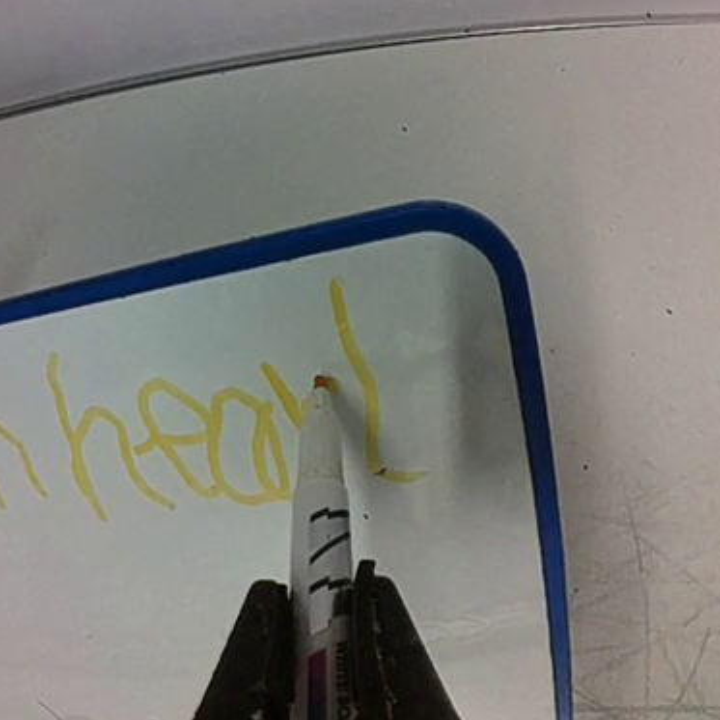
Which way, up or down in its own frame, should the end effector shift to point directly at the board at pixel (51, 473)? down
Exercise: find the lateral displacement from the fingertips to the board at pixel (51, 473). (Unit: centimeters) left 8
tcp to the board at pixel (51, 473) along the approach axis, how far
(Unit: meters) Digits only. 0.07
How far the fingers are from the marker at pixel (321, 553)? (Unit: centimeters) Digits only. 1
